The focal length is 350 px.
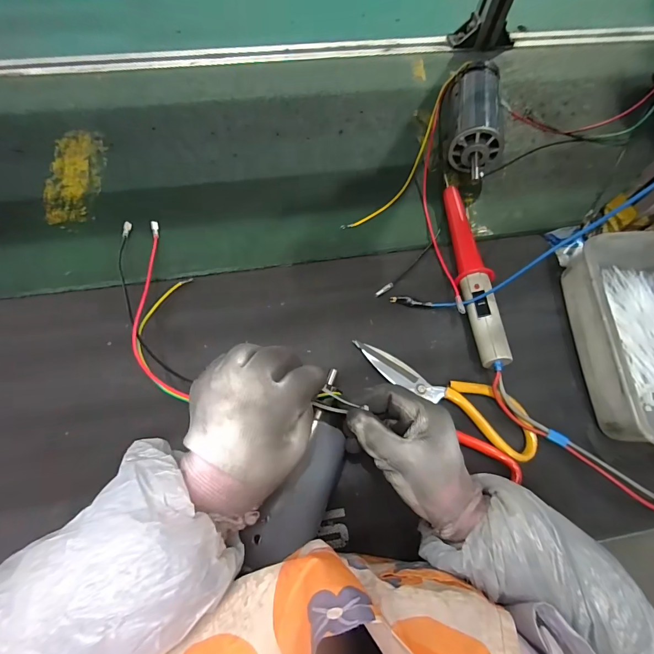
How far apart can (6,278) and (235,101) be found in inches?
15.55

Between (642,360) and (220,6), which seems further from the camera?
(220,6)

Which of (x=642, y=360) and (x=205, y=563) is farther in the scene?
(x=642, y=360)

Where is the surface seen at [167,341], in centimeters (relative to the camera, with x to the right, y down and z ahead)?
(-17.4, 1.6, 38.6)

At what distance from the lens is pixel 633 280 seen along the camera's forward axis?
42.4 cm

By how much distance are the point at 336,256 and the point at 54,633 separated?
0.381 metres

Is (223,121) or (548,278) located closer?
(548,278)

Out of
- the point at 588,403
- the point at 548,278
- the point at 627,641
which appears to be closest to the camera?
the point at 627,641

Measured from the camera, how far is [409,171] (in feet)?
1.644

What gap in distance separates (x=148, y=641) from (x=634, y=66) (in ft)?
3.184

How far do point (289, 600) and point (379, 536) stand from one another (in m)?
0.206

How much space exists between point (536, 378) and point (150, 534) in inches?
16.02

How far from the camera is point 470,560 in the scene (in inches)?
9.21

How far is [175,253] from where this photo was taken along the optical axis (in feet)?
1.399

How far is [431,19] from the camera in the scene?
0.630m

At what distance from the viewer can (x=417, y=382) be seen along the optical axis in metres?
0.374

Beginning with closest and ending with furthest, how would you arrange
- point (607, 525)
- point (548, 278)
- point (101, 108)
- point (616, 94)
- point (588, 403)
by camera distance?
point (607, 525)
point (588, 403)
point (548, 278)
point (101, 108)
point (616, 94)

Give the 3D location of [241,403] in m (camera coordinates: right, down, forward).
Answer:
(-0.051, 0.046, 0.212)

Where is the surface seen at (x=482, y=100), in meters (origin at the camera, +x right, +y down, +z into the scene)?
(0.217, -0.315, 0.491)

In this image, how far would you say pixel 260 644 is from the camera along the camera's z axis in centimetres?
17.2

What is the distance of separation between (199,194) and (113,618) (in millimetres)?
455

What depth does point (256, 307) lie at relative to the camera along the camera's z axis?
1.351 feet

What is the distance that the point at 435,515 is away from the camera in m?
0.258
